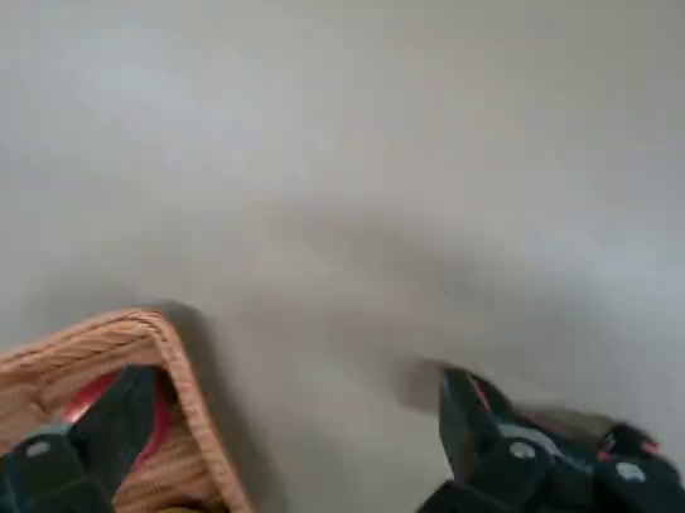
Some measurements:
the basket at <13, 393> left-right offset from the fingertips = Left: 264 mm
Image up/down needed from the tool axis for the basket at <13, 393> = Down
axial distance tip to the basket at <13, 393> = 241 mm
